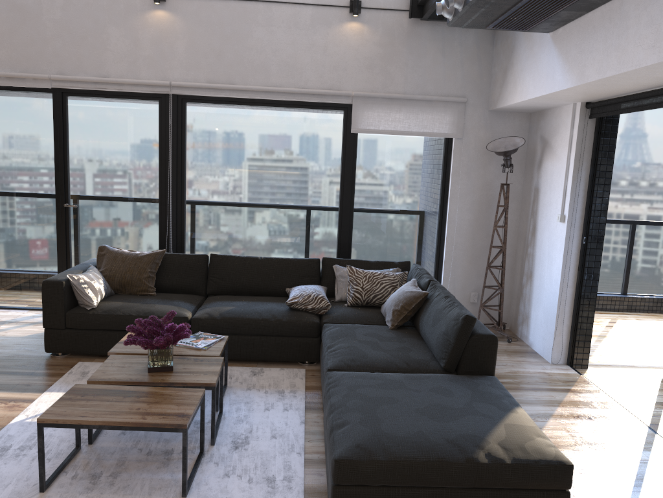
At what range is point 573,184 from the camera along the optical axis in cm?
440

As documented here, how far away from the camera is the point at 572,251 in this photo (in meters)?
4.49

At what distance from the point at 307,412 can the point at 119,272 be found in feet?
6.92

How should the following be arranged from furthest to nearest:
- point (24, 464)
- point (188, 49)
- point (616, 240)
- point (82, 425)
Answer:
point (616, 240) → point (188, 49) → point (24, 464) → point (82, 425)

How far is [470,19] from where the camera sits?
3.72 meters

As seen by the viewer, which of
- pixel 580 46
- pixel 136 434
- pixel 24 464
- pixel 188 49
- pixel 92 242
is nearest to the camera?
pixel 24 464

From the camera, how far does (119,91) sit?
5150 millimetres

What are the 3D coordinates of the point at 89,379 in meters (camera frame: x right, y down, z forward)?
(-1.24, 0.62, 2.95)

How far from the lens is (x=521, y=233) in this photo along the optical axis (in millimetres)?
5376

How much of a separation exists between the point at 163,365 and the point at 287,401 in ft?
2.96

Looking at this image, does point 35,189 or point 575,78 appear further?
point 35,189

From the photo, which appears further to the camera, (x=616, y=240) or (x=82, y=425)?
(x=616, y=240)

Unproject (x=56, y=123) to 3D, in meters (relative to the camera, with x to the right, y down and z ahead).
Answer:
(-2.48, -1.21, 5.17)

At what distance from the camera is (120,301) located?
14.5 ft

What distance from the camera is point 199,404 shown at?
2.78m

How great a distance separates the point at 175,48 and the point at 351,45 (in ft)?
5.12

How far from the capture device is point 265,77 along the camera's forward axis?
16.8 ft

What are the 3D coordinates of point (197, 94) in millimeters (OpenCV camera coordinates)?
(-1196, -1454, 5135)

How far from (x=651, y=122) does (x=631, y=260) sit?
3608 cm

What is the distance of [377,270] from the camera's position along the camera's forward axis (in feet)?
16.0

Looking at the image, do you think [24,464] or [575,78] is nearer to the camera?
[24,464]

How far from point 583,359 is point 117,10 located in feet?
16.1

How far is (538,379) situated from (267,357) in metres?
2.02
